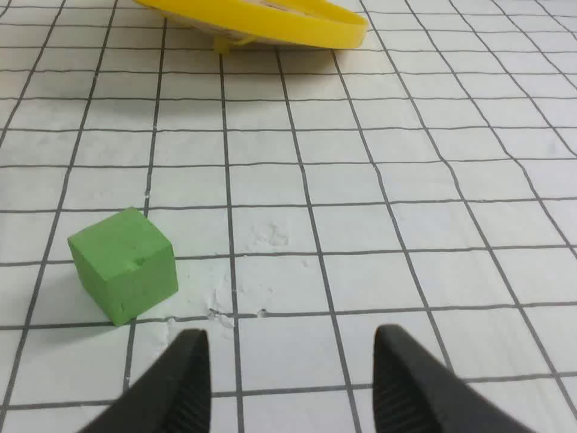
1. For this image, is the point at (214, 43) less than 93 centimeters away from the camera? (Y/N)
Y
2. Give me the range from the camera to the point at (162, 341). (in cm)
25.0 centimeters
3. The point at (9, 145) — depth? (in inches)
13.8 inches
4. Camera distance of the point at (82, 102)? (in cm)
39.1 centimeters
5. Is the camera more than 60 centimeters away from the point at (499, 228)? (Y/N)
N
